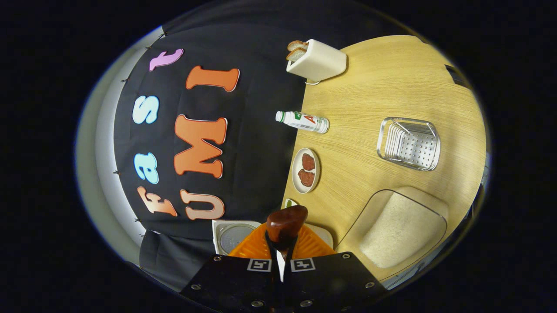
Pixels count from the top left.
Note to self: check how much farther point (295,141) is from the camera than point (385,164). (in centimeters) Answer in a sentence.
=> The gap is 50.3 centimetres.
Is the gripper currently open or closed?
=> Closed, or holding something.
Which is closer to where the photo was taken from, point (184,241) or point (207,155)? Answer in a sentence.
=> That would be point (207,155).
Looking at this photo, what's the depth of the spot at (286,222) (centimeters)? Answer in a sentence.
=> The camera is 9.2 centimetres from the spot at (286,222).
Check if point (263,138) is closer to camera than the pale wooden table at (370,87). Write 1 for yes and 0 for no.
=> 0
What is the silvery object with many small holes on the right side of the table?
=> It is a perforated metal basket.
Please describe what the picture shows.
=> A fisheye view shows a gripper before a pale wooden table bearing a metal basket, a white bottle, a plate of brown food and a white container, beside a black cloth with colourful letters.
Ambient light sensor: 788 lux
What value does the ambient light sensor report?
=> 788 lux.
